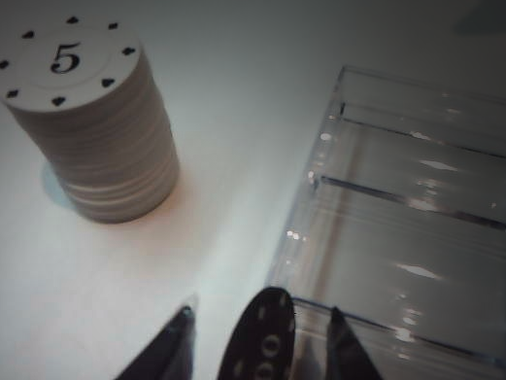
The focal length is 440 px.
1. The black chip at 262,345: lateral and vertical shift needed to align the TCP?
right by 1 mm / down by 5 mm
